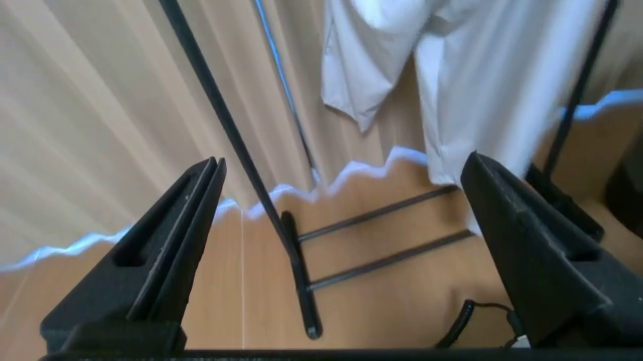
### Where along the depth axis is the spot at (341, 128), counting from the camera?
39.4 inches

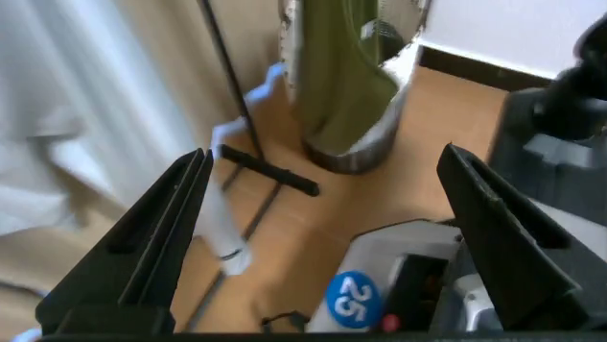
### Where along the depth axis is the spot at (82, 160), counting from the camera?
18.7 inches

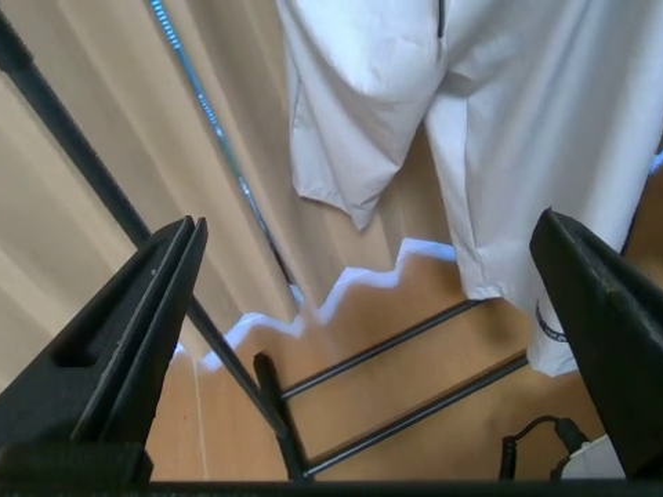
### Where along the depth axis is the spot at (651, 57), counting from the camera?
12.5 inches

